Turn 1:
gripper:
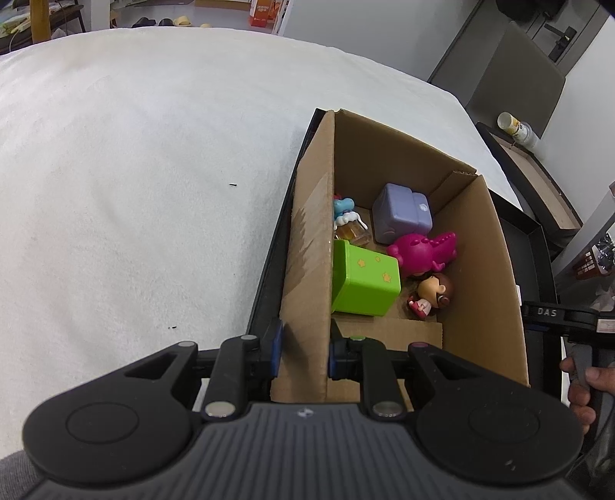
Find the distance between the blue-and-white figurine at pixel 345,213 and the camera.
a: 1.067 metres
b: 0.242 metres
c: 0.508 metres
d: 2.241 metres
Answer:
b
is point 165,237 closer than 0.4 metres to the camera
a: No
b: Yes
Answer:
b
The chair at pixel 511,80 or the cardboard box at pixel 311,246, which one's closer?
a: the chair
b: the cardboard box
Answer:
b
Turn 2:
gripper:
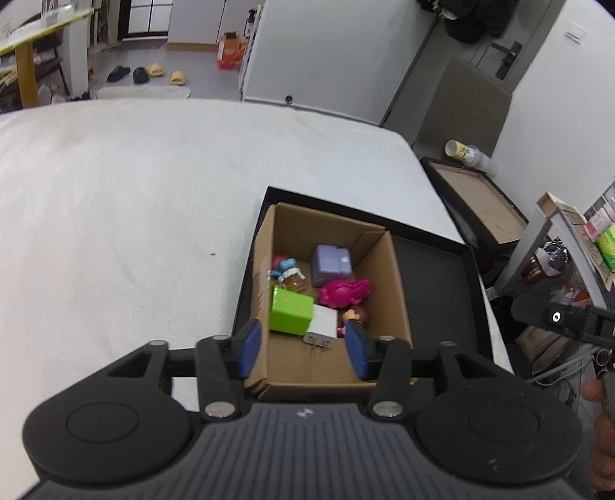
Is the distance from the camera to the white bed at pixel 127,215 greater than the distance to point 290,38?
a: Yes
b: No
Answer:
b
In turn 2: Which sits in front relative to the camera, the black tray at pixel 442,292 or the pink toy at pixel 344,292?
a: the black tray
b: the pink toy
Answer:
b
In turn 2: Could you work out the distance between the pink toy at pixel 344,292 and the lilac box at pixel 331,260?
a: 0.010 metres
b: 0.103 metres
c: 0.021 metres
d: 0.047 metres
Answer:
d
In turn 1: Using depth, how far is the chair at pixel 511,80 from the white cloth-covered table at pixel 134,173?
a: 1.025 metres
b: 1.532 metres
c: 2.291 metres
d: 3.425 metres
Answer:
a
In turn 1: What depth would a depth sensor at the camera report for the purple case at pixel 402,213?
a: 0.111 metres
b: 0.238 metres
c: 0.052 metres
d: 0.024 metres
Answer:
b
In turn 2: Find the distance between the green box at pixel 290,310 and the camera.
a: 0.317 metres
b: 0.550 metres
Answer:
a
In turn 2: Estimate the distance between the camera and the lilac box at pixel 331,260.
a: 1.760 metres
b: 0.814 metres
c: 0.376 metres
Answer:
c
